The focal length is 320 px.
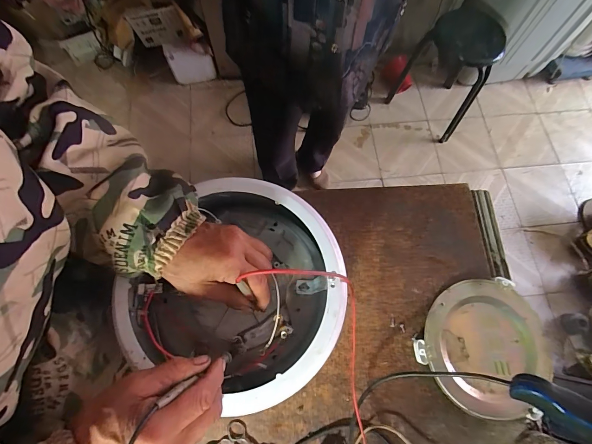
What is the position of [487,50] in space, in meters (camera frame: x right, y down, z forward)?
(0.630, -0.562, 1.041)

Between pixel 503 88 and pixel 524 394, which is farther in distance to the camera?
pixel 503 88

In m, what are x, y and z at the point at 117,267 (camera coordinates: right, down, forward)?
(-0.167, 0.042, 0.296)

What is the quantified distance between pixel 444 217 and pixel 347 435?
38.9 centimetres

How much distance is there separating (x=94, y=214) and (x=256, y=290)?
0.164m

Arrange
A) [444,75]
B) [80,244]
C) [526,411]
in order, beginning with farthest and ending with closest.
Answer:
[444,75]
[526,411]
[80,244]

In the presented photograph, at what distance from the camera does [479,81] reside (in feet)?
3.900

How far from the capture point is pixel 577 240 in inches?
51.21

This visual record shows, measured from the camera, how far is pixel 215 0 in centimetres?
105.8

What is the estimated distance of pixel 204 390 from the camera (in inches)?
10.50

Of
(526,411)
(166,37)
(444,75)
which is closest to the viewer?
(526,411)

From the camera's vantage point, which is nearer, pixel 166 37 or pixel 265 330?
pixel 265 330

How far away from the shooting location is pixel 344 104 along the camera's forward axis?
68.2 centimetres

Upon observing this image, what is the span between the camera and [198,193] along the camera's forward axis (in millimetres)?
369

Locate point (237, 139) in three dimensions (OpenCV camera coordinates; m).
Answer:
(-0.251, -0.358, 1.370)

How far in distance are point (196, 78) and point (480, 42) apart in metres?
1.110

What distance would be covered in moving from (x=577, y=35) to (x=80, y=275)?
1.916 metres

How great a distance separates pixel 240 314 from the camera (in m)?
0.404

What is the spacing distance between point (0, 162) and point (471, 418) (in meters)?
0.631

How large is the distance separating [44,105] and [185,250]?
18.3 centimetres

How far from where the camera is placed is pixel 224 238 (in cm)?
31.2

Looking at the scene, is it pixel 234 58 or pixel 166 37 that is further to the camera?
pixel 166 37

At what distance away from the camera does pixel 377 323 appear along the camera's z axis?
52.0 cm
